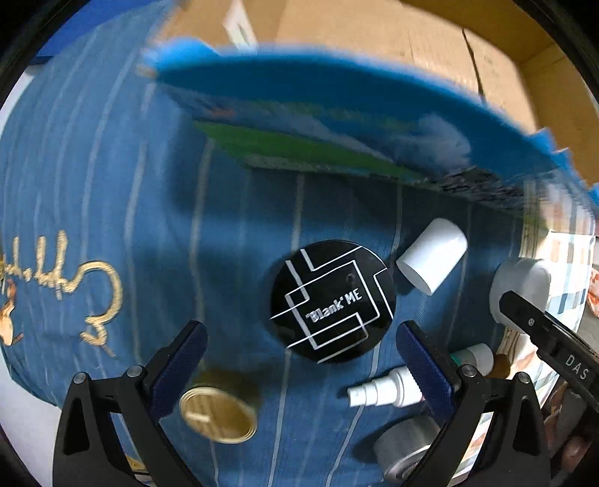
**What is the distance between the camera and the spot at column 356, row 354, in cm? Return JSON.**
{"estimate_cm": 14.7}

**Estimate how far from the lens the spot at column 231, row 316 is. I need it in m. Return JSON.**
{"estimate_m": 0.142}

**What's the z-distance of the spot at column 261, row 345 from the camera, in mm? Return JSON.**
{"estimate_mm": 145}

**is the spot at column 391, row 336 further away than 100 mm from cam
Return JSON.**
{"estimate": true}

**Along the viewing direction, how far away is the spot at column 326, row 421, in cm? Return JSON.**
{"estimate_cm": 15.2}

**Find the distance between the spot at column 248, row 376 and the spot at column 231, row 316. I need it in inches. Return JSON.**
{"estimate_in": 2.0}

